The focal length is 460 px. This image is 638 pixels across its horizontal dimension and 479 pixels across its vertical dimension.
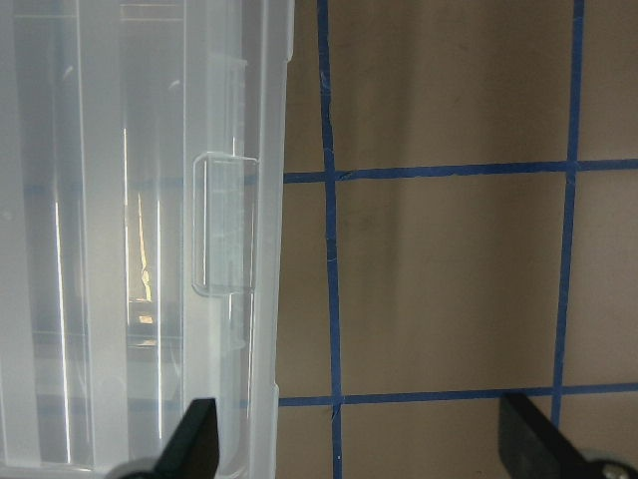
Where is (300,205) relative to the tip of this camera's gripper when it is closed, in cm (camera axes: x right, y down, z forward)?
(-3.2, -9.2, 30.0)

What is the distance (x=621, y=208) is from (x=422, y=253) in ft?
0.671

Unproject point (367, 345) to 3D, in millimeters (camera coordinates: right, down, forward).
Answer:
(49, 112, 488)

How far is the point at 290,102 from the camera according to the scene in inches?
17.40

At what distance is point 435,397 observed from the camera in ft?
1.640

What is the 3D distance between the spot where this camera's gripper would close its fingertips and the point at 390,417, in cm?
37.5

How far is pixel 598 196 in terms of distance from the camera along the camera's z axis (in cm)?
46.2

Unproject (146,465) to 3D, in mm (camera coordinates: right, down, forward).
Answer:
(-142, 183, 375)

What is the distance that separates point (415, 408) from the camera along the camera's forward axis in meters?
0.502

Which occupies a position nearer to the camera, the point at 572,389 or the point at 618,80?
the point at 618,80

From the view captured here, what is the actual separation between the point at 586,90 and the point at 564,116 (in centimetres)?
3.1

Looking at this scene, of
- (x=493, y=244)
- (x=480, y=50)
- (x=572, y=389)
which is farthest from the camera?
(x=572, y=389)

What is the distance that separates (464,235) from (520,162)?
89mm

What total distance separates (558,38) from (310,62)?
0.234m

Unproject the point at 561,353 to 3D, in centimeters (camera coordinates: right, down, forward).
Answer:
(25.6, 12.1, 49.2)

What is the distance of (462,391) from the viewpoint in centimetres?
49.9

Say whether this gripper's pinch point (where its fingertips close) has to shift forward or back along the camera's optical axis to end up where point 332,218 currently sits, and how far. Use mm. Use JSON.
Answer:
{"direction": "forward", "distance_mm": 303}

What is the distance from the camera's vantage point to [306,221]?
46.3 centimetres

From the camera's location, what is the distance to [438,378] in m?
0.496

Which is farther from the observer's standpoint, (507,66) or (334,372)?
(334,372)

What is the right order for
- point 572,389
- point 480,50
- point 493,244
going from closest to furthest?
1. point 480,50
2. point 493,244
3. point 572,389

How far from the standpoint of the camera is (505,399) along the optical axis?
0.141 m

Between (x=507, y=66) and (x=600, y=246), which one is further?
(x=600, y=246)

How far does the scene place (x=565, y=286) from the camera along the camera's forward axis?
0.479 m

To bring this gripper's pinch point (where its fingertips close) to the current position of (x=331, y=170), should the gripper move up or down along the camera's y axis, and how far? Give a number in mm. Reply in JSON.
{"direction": "up", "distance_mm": 126}

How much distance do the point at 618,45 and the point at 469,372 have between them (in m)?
0.353

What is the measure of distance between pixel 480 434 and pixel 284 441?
0.708ft
